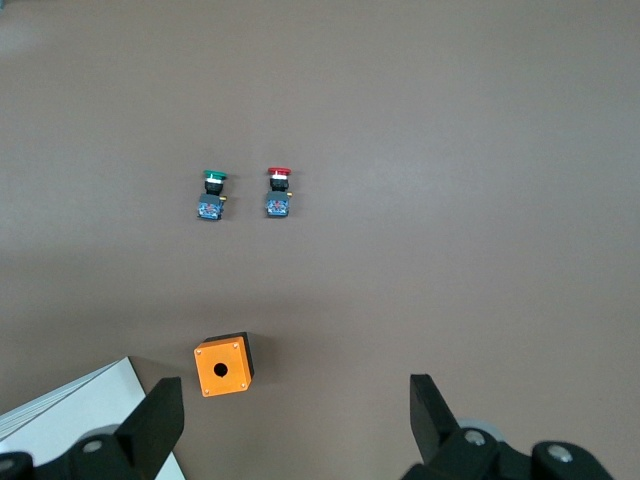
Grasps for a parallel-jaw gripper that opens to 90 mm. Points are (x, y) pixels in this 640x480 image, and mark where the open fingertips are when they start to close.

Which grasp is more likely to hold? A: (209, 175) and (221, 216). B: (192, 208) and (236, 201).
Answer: B

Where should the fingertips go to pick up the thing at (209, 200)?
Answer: [[198, 194], [232, 197]]

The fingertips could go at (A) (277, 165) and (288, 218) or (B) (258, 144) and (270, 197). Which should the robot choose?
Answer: A

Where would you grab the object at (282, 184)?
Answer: [[263, 191], [297, 193]]

